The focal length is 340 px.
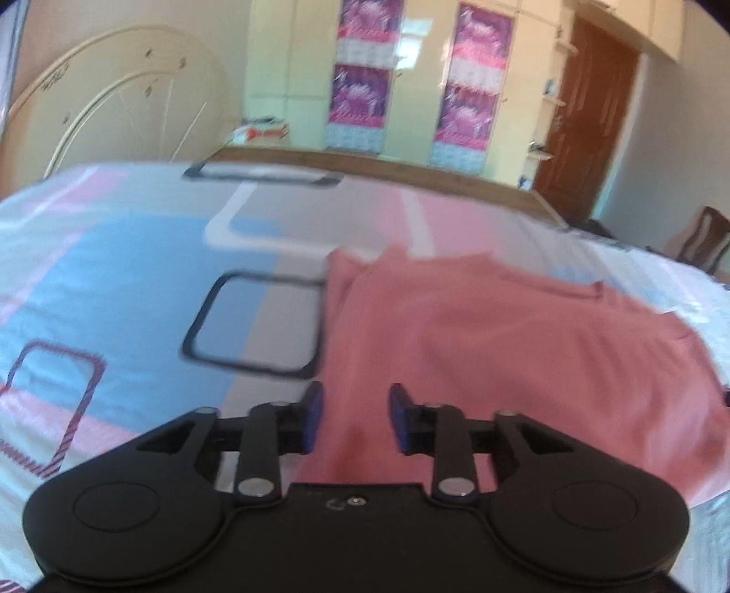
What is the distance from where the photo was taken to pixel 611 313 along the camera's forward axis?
0.300 meters

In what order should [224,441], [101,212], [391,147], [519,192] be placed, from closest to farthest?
1. [224,441]
2. [101,212]
3. [519,192]
4. [391,147]

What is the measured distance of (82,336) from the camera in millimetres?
203

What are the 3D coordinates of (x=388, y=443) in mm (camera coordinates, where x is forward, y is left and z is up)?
(172, -17, -75)

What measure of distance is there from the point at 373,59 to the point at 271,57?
2.301ft

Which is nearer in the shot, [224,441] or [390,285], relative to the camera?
[224,441]

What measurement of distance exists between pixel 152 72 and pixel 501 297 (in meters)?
1.414

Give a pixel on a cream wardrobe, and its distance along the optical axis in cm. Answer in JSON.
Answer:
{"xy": [410, 82], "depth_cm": 191.8}

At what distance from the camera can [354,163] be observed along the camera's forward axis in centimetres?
170.4

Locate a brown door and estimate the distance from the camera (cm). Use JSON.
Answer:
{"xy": [588, 105], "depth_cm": 216.1}

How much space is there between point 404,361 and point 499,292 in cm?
13.5

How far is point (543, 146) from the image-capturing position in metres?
2.486

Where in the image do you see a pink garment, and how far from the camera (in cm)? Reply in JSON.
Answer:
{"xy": [502, 356], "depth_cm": 23.3}

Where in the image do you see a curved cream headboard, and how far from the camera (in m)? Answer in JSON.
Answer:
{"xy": [114, 100], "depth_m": 0.746}

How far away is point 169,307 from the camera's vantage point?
0.815 ft

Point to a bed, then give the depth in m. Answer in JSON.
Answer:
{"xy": [136, 283], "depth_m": 0.259}

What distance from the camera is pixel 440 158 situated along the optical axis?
226.0 cm

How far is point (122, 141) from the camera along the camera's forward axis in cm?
87.3

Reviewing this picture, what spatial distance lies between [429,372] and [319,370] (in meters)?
0.073

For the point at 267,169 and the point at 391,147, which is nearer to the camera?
the point at 267,169

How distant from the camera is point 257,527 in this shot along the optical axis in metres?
0.048

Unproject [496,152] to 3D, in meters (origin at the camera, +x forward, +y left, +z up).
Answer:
(2.204, -1.038, 1.146)
